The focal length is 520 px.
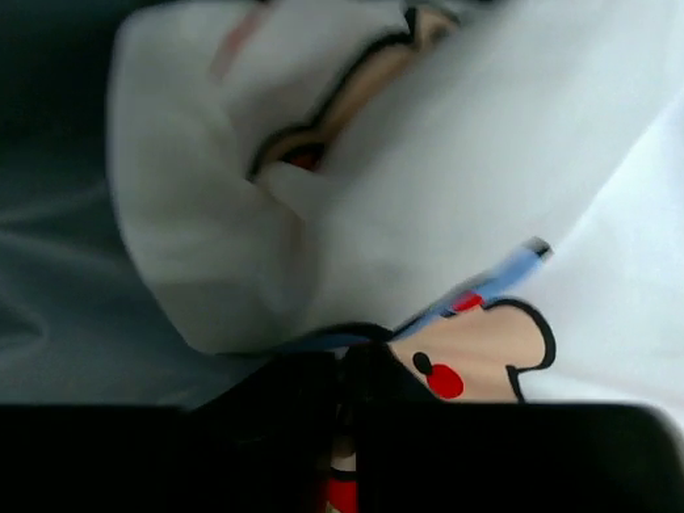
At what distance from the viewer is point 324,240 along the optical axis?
0.422ft

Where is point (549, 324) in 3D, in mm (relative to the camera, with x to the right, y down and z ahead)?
(67, 22, 164)

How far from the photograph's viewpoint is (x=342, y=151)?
0.133 metres

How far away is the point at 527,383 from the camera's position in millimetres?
166

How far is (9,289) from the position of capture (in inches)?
5.71

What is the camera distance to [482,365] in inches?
6.38

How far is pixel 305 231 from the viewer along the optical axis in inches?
5.20

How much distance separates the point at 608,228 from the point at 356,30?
10.2 cm

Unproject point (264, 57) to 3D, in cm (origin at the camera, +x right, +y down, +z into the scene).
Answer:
(-2.0, -5.1, 13.4)

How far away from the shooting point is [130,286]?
154 mm

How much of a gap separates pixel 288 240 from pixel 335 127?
0.032 m

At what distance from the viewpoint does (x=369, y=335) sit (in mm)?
127

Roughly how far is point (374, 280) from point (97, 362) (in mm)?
91

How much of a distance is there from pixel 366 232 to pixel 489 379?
0.070 meters

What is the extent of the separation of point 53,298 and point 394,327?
0.321 ft

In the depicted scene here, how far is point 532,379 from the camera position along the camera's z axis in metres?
0.166

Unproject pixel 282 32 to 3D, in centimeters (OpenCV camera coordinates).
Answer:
(-1.5, -5.8, 13.4)

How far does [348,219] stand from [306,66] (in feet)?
0.138
